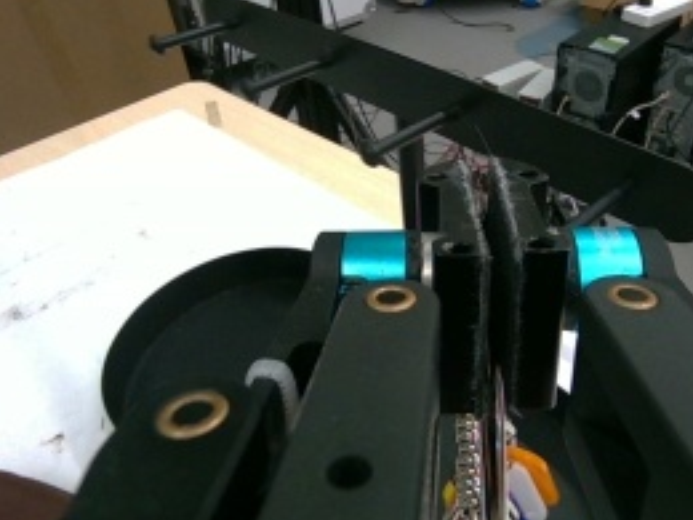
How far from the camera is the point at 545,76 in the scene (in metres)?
1.691

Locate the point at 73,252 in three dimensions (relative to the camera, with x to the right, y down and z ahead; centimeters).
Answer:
(-20.1, -0.7, 46.6)

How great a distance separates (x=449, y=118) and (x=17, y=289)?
0.366 meters

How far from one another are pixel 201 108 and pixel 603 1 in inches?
86.59

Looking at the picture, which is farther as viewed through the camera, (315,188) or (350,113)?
(350,113)

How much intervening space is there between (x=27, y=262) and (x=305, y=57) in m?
0.315

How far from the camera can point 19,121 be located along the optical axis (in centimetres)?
175.4

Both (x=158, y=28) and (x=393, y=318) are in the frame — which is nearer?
(x=393, y=318)

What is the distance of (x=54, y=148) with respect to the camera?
2.043 ft

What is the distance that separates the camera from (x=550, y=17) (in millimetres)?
2445

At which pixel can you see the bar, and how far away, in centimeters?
(467, 124), 19.8 centimeters

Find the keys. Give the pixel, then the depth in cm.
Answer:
(494, 484), 9.5 cm

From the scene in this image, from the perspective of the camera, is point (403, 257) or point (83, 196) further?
point (83, 196)

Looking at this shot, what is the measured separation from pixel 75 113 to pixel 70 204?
1473 millimetres

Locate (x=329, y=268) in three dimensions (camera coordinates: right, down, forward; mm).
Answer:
(-2, 1, 93)

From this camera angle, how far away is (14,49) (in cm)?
165.5

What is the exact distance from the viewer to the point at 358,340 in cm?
6.8

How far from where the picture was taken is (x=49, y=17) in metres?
1.660

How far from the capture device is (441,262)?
0.085 meters
